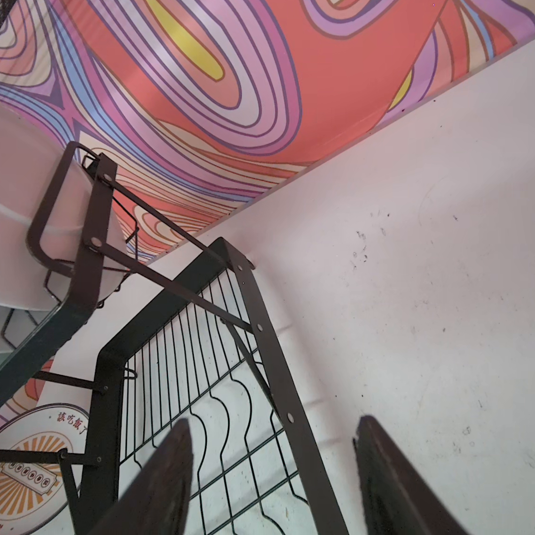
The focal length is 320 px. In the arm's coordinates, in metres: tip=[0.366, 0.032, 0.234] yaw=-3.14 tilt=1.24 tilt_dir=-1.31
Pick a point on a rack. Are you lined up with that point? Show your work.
Rack: at (226, 377)
Where the gripper would land if lowered straight down: (440, 490)
Gap right in the image ≈ -0.204 m
Gap up in the image ≈ 0.115 m
Image right, in the arm's axes = (cos(yaw), sin(yaw)) = (cos(-3.14), sin(-3.14)) = (-1.000, -0.002)
Image up, in the arm's axes = (-sin(yaw), cos(yaw)) = (0.002, -1.000)
Move = gap right × image right + gap up × image up = -0.204 × (-1.000, -0.002) + 0.115 × (0.002, -1.000) = (0.204, -0.115) m
Target = tip + move = (0.366, 0.032) + (0.204, -0.115) = (0.570, -0.083) m
Distance to move = √(0.204² + (-0.115)²) = 0.234 m
Lined up (within 0.02 m)? 0.234 ≥ 0.02, so no
